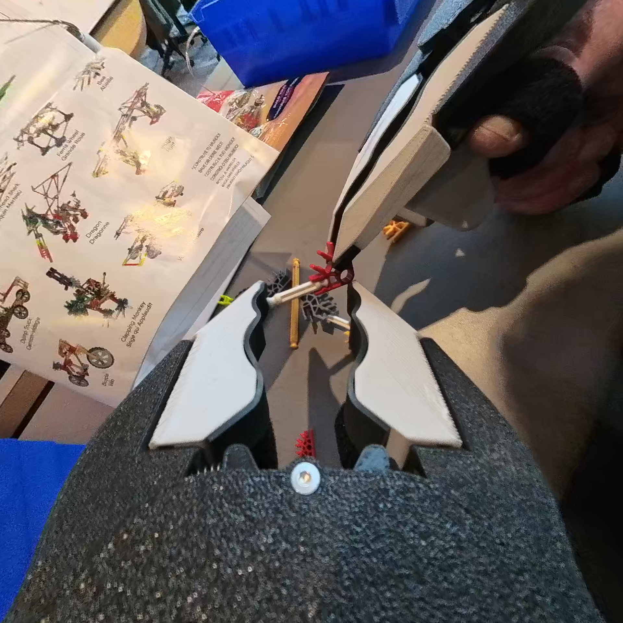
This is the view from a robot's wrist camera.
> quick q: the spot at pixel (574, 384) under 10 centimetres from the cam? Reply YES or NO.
NO
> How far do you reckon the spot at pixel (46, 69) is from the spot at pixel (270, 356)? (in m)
0.234 metres
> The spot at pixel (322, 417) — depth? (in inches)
7.5 inches
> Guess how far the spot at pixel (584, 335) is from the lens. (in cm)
14.4 centimetres
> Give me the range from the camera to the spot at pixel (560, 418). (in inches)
5.4 inches
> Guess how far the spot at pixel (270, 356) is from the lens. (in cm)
23.0 centimetres
